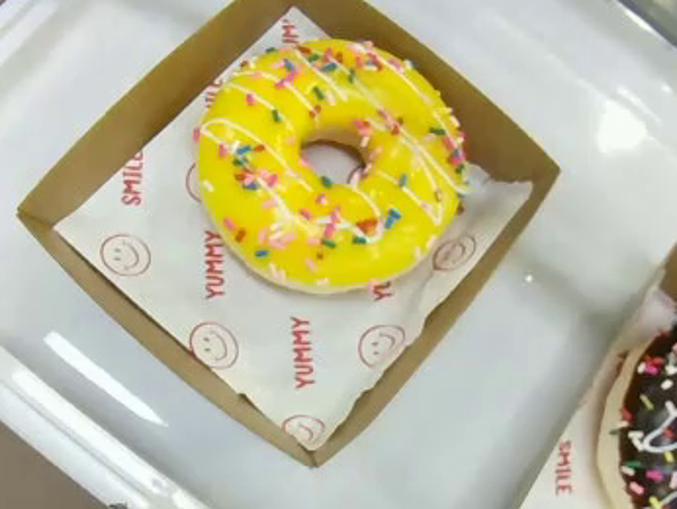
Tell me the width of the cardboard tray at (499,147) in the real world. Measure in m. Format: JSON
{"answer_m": 0.14}
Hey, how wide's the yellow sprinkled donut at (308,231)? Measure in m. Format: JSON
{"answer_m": 0.09}
